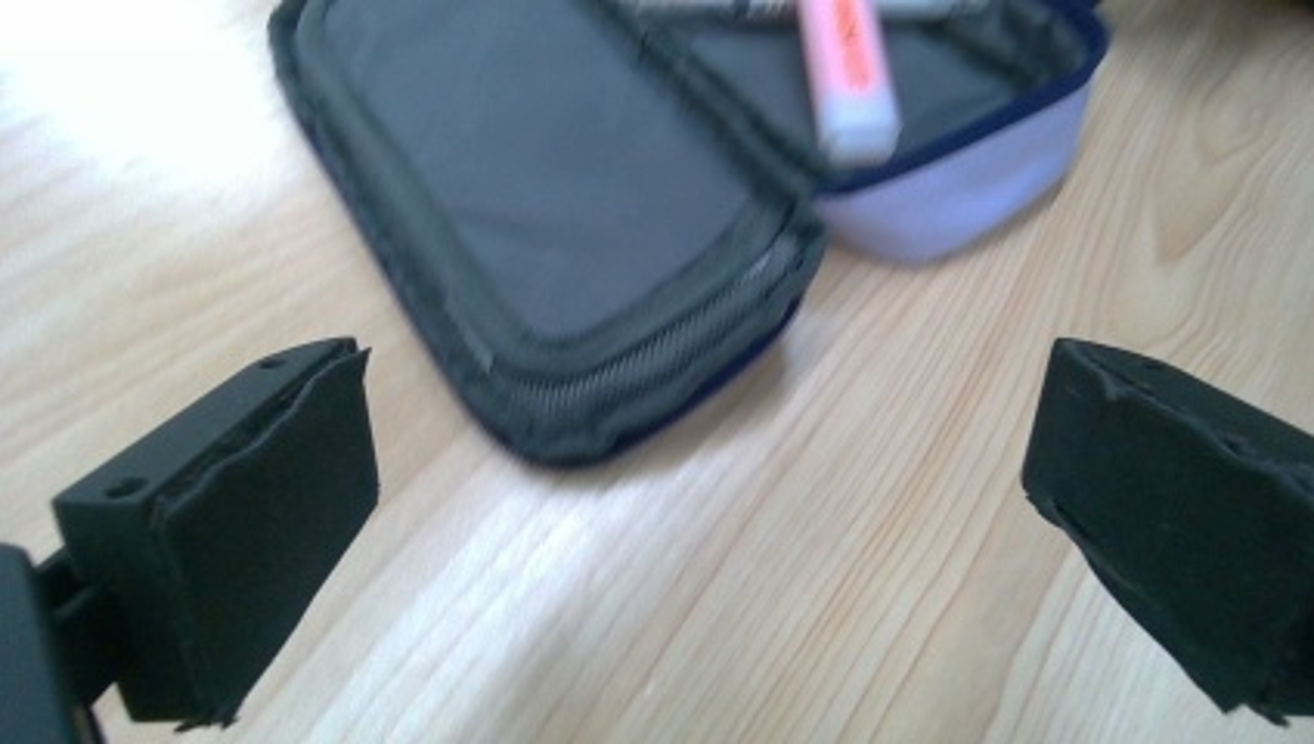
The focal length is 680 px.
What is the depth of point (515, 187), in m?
0.20
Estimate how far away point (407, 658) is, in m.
0.15
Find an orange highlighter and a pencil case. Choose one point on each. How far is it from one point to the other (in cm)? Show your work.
Orange highlighter: at (856, 106), depth ≈ 21.6 cm
Pencil case: at (590, 190), depth ≈ 19.1 cm
Offset in the image plane ≈ 9.0 cm
Depth offset = 21.6 - 19.1 = 2.5 cm
Distance = √(offset in the image plane² + depth offset²) = √(9.0² + 2.5²) = 9.3 cm
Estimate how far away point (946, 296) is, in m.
0.21
